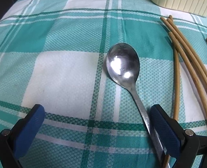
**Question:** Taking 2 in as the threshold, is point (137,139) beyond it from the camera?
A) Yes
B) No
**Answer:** A) Yes

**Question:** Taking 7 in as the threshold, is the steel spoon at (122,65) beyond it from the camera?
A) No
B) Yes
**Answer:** A) No

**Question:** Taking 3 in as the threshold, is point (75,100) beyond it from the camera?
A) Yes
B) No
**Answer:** A) Yes

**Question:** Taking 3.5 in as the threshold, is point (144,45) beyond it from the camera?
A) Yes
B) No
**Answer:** A) Yes

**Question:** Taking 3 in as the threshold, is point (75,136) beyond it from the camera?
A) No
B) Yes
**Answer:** B) Yes

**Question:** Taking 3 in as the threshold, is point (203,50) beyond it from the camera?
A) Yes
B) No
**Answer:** A) Yes

